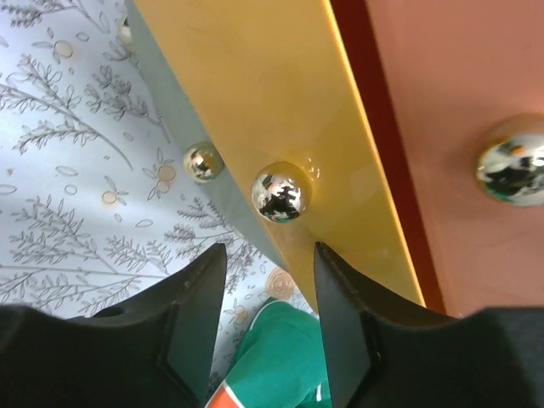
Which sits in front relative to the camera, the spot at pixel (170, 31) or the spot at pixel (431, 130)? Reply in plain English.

When the spot at pixel (170, 31) and the spot at pixel (431, 130) are compared by distance to the camera, the closer is the spot at pixel (431, 130).

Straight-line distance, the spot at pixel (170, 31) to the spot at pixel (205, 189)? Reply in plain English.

The distance of the spot at pixel (170, 31) from the spot at pixel (205, 189) is about 157 mm.

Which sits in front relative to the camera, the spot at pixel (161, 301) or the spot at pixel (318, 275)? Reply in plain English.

Comparing the spot at pixel (161, 301) with the spot at pixel (318, 275), the nearer to the camera is the spot at pixel (161, 301).

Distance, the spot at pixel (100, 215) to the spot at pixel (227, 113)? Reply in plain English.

Going straight from the spot at pixel (100, 215) to the spot at pixel (227, 113) covers 135 mm.

